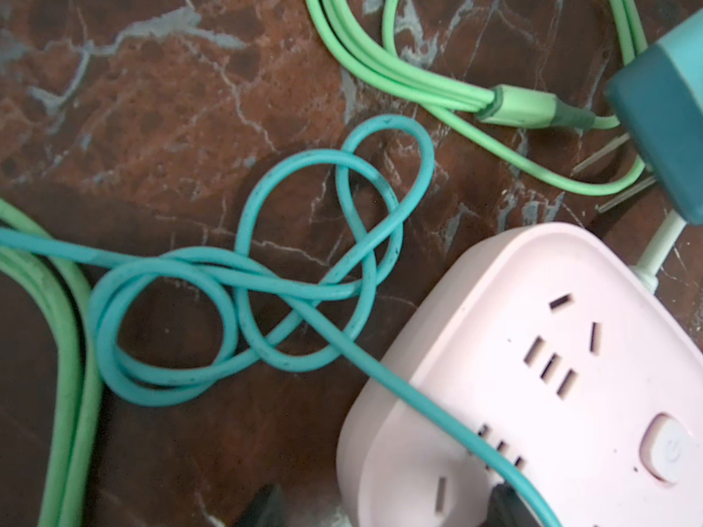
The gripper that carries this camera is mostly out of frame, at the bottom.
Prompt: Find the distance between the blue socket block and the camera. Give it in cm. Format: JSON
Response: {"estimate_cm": 9.4}

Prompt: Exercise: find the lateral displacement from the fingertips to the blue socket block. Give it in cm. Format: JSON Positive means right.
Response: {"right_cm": 6.8}

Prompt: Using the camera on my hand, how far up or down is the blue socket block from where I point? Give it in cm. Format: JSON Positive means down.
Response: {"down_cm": -8.0}

